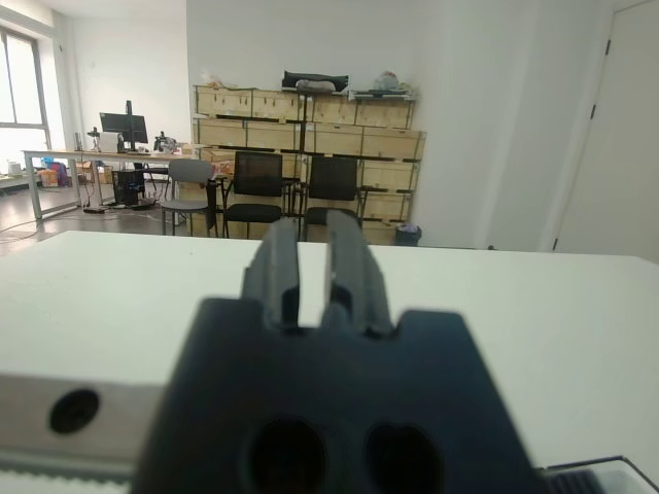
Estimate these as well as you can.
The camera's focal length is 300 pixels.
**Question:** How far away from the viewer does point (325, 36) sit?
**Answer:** 2386 mm

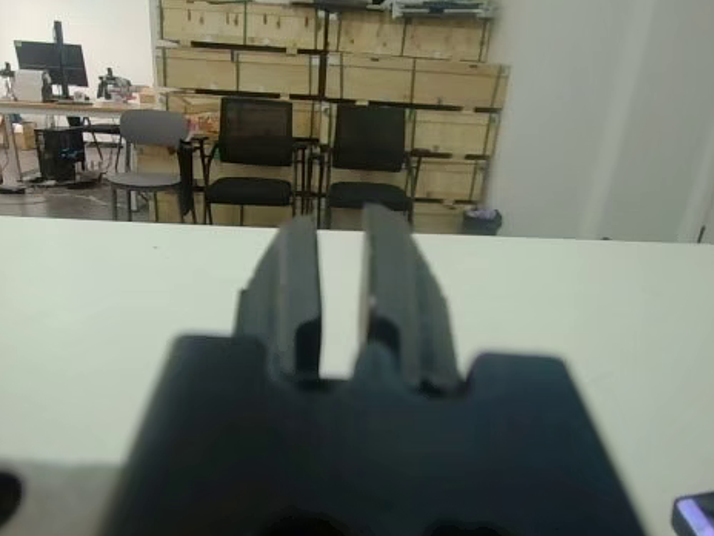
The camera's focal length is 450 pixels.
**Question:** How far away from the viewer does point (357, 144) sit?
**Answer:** 2324 mm

